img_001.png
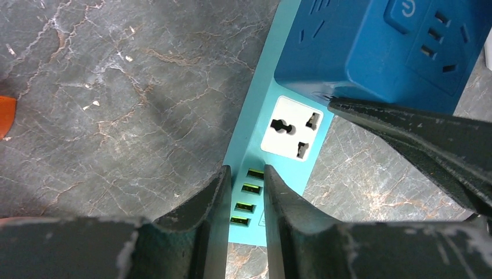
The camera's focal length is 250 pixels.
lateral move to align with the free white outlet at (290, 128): Right: 26 mm.
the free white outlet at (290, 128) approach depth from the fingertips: 17 mm.
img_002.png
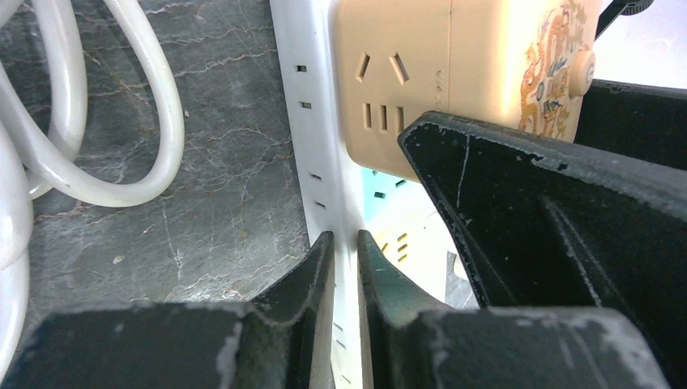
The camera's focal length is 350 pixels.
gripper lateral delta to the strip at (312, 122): Left: 12 mm.
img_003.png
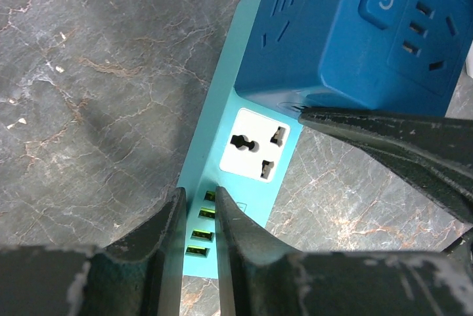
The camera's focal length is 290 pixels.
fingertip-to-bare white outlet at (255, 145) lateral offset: Right: 29 mm.
